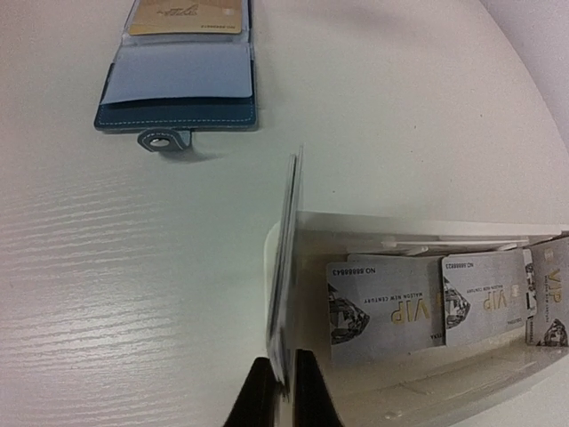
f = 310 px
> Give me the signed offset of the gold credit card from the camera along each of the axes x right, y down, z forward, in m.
(-0.093, -0.151, 0.189)
